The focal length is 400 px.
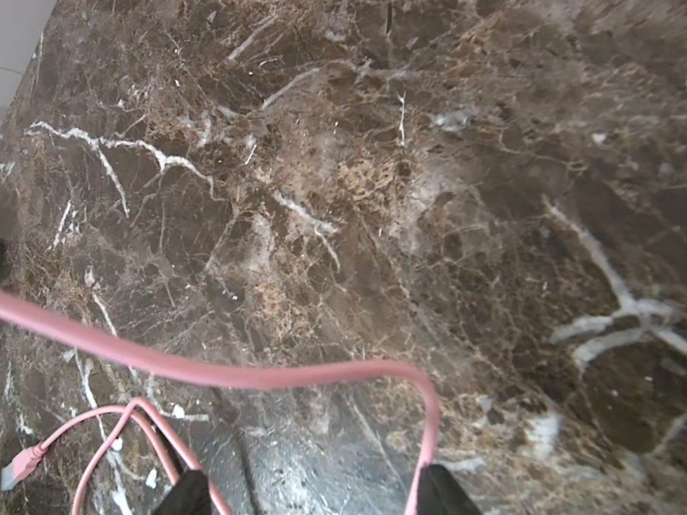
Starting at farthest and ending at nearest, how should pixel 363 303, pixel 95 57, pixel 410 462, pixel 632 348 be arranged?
pixel 95 57, pixel 363 303, pixel 410 462, pixel 632 348

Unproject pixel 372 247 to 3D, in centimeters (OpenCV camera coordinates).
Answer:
(1.3, -0.4, 18.8)

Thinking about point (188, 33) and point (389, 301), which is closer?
point (389, 301)

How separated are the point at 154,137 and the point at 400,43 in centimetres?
18.9

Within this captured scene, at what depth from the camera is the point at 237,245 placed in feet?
0.746

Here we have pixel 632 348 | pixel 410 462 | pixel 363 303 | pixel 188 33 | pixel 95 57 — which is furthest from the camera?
pixel 95 57

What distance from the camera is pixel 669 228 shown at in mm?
140

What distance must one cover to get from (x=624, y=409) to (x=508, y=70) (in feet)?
0.417

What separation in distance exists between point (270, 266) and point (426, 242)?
0.276ft

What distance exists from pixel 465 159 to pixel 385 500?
135 mm

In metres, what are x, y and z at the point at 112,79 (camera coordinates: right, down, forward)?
(-0.199, -0.144, 0.333)

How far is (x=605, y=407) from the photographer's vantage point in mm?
138

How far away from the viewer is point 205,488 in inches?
3.58

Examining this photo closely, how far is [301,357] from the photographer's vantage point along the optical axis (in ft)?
0.635

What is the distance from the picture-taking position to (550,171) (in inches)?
6.28

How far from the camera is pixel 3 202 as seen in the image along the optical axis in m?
0.395

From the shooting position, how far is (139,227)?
10.84 inches

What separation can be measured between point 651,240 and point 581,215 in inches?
0.84

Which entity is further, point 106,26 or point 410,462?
point 106,26

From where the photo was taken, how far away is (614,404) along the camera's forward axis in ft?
0.449

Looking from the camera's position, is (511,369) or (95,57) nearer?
(511,369)

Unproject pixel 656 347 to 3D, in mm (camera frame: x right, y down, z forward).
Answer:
(98, 27, 135)

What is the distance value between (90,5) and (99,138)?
159 mm
